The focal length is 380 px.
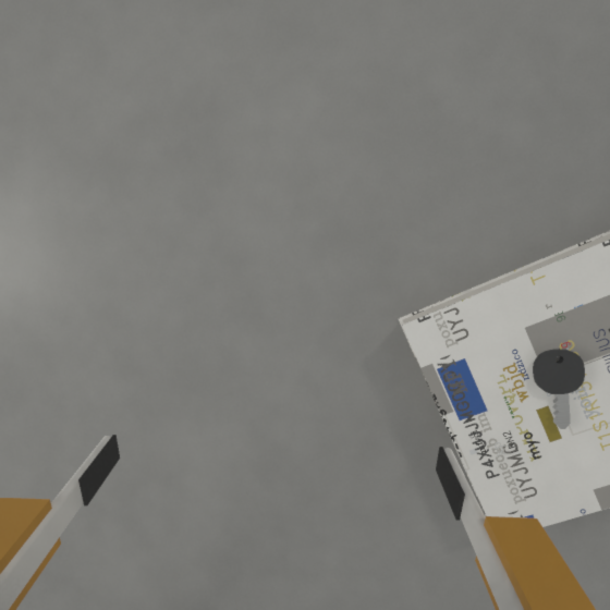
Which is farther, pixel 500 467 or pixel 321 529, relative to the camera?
pixel 321 529

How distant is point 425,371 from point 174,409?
166 mm

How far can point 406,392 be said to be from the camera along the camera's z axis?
23.3 cm

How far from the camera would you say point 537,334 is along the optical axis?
0.20 metres

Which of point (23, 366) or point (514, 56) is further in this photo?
point (23, 366)

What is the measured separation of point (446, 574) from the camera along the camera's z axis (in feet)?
0.80

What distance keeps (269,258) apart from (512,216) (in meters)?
0.14

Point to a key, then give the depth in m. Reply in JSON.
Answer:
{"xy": [559, 379], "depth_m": 0.194}

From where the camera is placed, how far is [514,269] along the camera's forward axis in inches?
8.46

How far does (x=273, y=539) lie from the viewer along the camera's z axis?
0.849ft

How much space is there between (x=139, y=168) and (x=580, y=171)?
0.26 meters

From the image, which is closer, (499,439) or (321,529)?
(499,439)

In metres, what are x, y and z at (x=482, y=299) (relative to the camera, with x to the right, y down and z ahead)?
(0.093, -0.003, 0.198)

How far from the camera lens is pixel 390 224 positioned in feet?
0.73

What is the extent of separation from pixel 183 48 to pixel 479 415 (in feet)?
0.89

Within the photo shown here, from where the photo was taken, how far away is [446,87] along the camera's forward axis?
0.21 m

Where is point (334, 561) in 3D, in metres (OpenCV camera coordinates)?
(0.020, 0.173, 0.254)

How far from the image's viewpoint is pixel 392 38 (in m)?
0.21
